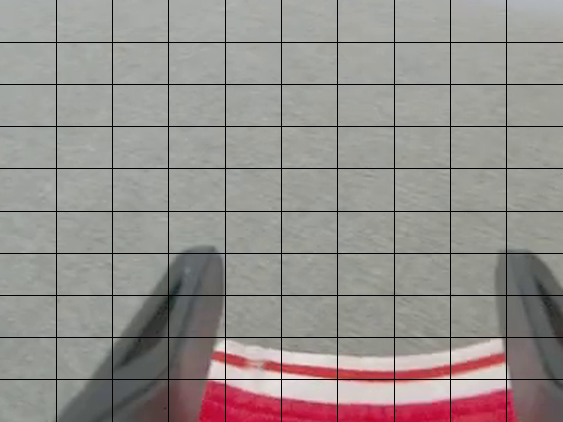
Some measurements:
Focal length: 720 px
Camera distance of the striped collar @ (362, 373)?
About 24.5 cm
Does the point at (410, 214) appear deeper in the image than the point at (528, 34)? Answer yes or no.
No
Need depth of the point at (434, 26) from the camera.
About 38.3 cm
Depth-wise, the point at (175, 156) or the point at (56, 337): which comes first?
The point at (56, 337)
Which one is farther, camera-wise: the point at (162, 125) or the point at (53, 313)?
The point at (162, 125)
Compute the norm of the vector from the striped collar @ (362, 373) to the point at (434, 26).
About 21.5 cm
